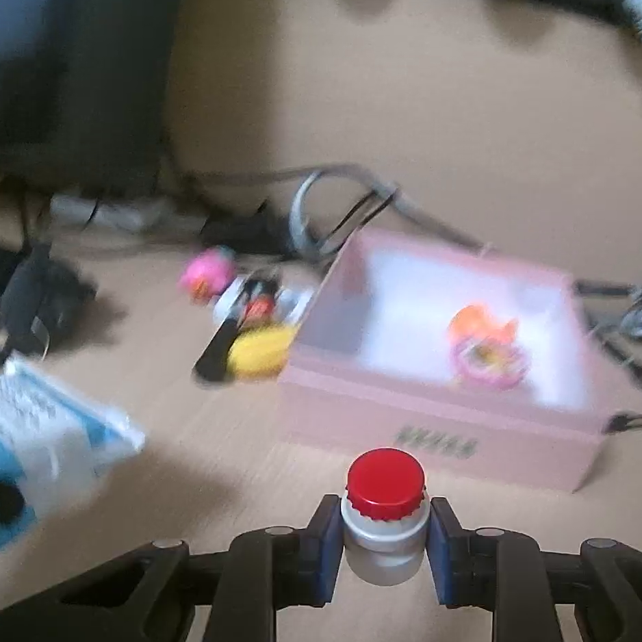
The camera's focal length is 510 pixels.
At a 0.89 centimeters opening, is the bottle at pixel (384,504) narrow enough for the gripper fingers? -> no
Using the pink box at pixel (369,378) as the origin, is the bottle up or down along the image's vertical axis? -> down
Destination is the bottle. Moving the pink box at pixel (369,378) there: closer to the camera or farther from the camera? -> closer
